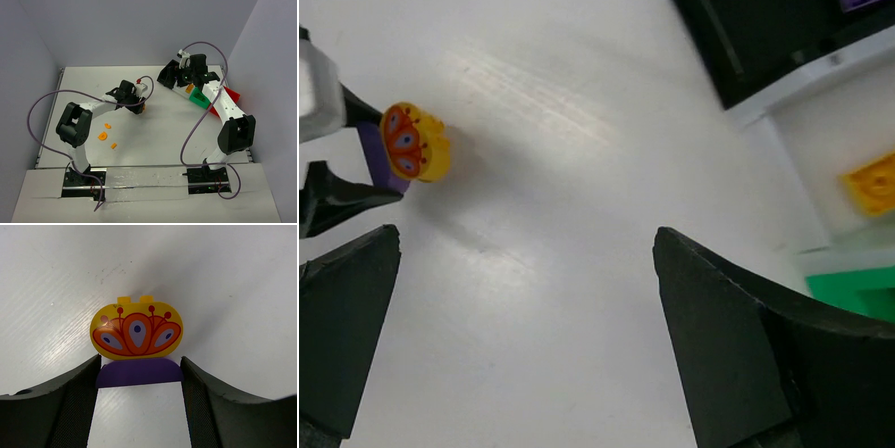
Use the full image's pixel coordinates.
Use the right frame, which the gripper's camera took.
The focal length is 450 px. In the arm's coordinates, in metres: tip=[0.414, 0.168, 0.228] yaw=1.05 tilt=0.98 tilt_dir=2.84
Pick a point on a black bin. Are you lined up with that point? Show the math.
Black bin: at (759, 36)
Going straight down, the gripper lands at: (621, 221)
Error right in the picture ≈ 0.103 m
Error up in the picture ≈ 0.138 m
Picture right, in the arm's axes = (cos(yaw), sin(yaw)) = (cos(1.05), sin(1.05)) = (0.498, 0.867)
Picture up, in the arm's axes = (-sin(yaw), cos(yaw)) = (-0.867, 0.498)
Move = error right · picture right + error up · picture up = 0.103 · (0.498, 0.867) + 0.138 · (-0.867, 0.498) = (-0.068, 0.158) m
Target = tip + move = (0.414, 0.168) + (-0.068, 0.158) = (0.346, 0.326) m
Length of the move = √((-0.068)² + 0.158²) = 0.172 m
Lined up (within 0.02 m)? 0.172 ≥ 0.02, so no
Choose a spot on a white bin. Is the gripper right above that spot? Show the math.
White bin: at (833, 125)
Going straight down, the gripper lands at: (621, 221)
Error right in the picture ≈ 0.149 m
Error up in the picture ≈ 0.068 m
Picture right, in the arm's axes = (cos(yaw), sin(yaw)) = (cos(1.05), sin(1.05)) = (0.498, 0.867)
Picture up, in the arm's axes = (-sin(yaw), cos(yaw)) = (-0.867, 0.498)
Move = error right · picture right + error up · picture up = 0.149 · (0.498, 0.867) + 0.068 · (-0.867, 0.498) = (0.015, 0.163) m
Target = tip + move = (0.414, 0.168) + (0.015, 0.163) = (0.429, 0.331) m
Length of the move = √(0.015² + 0.163²) = 0.164 m
Lined up (within 0.02 m)? 0.164 ≥ 0.02, so no
